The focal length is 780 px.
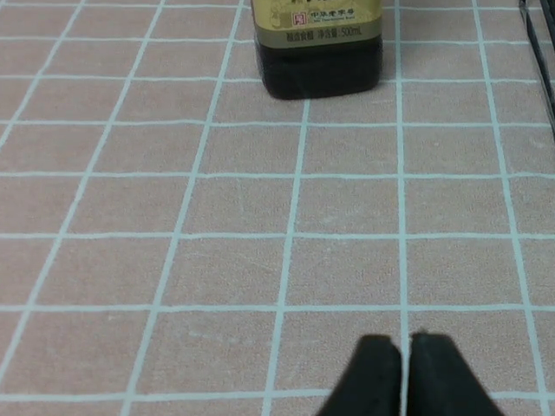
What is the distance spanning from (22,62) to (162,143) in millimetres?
113

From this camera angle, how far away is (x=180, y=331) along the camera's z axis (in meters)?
0.304

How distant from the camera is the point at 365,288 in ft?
1.019

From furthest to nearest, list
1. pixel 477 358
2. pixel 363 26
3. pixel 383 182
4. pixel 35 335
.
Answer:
pixel 363 26
pixel 383 182
pixel 35 335
pixel 477 358

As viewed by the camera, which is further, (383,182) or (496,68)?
(496,68)

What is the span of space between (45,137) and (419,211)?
0.614 ft

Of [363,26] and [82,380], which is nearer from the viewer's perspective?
[82,380]

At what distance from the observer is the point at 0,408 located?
0.945 ft

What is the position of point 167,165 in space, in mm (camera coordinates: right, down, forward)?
(-51, -20, 378)

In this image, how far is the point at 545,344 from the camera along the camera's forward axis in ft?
0.925

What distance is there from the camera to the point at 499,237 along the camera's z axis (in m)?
0.324

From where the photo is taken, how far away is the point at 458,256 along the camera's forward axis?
1.044 feet

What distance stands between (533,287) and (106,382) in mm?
165

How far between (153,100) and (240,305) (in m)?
0.151

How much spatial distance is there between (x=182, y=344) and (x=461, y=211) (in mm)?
131

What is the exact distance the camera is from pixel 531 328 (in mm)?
288

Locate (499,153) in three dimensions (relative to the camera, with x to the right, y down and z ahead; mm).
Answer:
(106, -26, 364)

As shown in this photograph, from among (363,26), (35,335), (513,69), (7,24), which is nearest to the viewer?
(35,335)

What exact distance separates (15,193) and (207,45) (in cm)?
14.1

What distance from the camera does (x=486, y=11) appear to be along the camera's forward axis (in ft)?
1.515

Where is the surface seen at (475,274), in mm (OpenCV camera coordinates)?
(80, 27, 310)

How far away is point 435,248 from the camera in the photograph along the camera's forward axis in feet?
1.059

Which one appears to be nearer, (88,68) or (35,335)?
(35,335)
